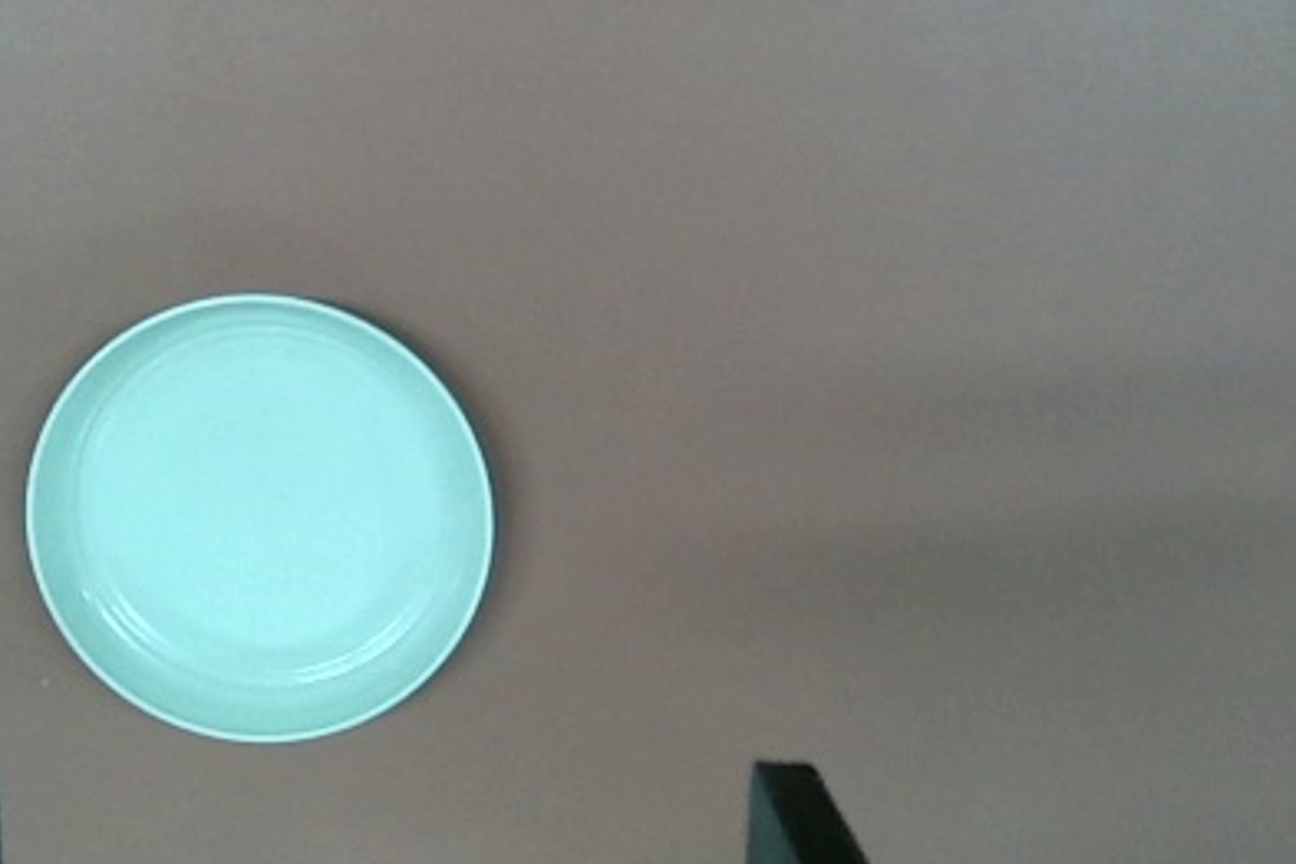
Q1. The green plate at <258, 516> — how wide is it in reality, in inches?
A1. 7.8 in or so.

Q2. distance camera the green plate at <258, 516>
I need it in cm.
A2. The camera is 56.4 cm from the green plate at <258, 516>.

